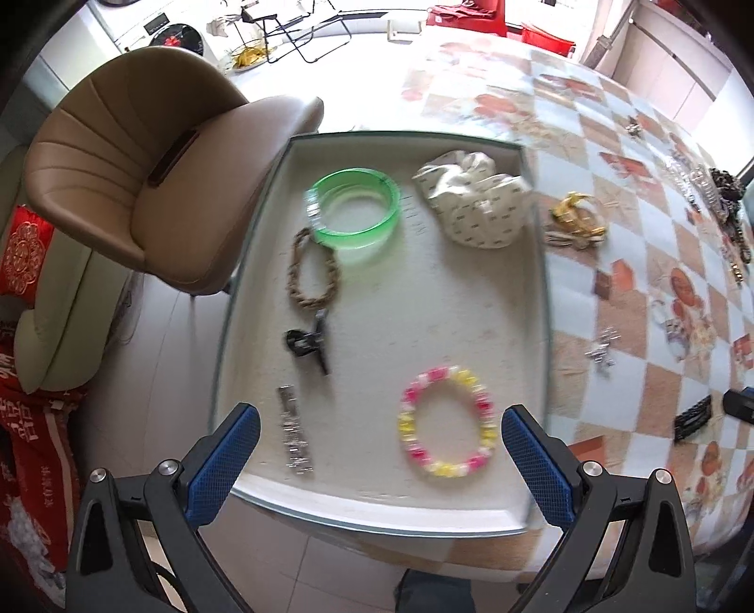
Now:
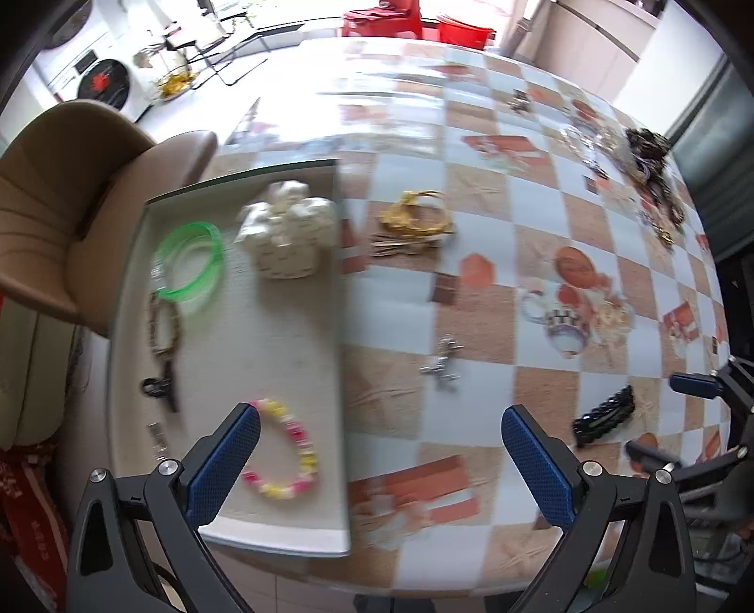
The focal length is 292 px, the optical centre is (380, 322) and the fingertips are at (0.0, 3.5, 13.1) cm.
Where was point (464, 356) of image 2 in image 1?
[616, 347]
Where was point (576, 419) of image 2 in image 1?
[677, 416]
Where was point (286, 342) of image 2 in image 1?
[475, 310]
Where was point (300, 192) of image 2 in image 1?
[489, 166]
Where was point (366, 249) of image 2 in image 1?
[542, 236]
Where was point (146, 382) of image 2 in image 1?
[290, 334]
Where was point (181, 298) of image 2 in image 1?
[343, 244]
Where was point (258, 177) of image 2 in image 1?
[438, 141]
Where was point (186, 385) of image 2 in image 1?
[344, 344]
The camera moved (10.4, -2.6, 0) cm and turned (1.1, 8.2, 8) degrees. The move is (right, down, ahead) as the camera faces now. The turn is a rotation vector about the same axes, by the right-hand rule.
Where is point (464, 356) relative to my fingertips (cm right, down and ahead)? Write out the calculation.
In image 1: (616, 347)
Lens distortion: too large to triangulate
Depth by eye ≈ 20.5 cm
Right of the camera ≈ 6.1 cm
Down from the camera ≈ 2.5 cm
Offset = (right, down, depth) - fingertips = (6.1, 2.5, 20.5) - (0.0, 3.5, 13.1) = (6.1, -1.0, 7.4) cm
Would closing now pinch that exact spot? no
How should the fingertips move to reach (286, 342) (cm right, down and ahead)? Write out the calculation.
In image 1: (475, 310)
Lens distortion: small
Corrected for the turn = (475, 310) rotated by (-1.1, -8.2, -8) degrees = (429, 306)
Shift in x = 429 - 286 = 143 px
Pixels from centre = 429 - 380 = 49 px
Depth = (focal length · move right - pixels from centre · move ahead) / shift = (292 · 10.4 - 49 · 0) / 143 = (3036.8 - 0) / 143 = 3036.8 / 143 = 21.2 cm
Right of the camera ≈ -7.1 cm
Down from the camera ≈ 1.5 cm
Offset = (right, down, depth) - fingertips = (-7.1, 1.5, 21.2) - (0.0, 3.5, 13.1) = (-7.1, -2.0, 8.1) cm
Would closing now pinch that exact spot? no
